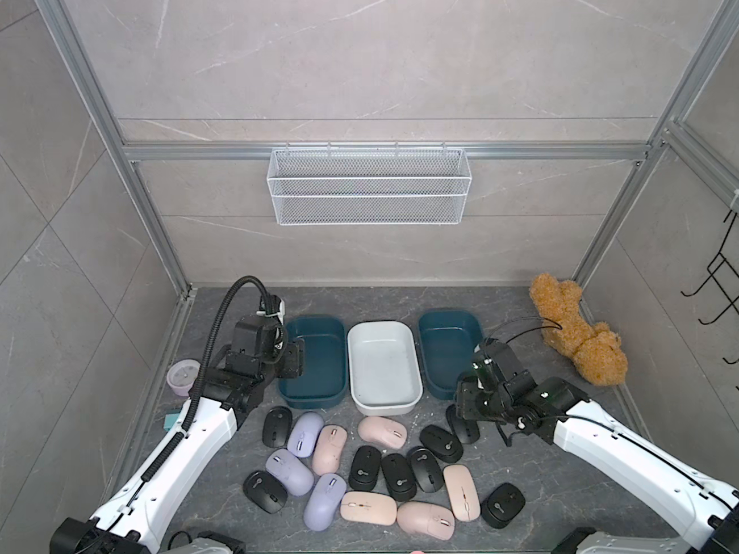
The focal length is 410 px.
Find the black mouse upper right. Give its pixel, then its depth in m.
(440, 445), 0.899 m
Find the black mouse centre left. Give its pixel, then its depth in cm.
(366, 462), 87.1 cm
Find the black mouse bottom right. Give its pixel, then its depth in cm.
(501, 502), 81.7 cm
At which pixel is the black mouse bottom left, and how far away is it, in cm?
(270, 495), 82.9 cm
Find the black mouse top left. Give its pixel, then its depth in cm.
(277, 425), 92.2 cm
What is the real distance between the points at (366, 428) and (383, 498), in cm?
15.4
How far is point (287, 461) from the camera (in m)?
0.859
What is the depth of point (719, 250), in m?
0.780
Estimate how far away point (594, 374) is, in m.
0.954
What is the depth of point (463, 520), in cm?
81.5
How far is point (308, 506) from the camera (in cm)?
81.8
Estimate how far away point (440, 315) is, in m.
1.074
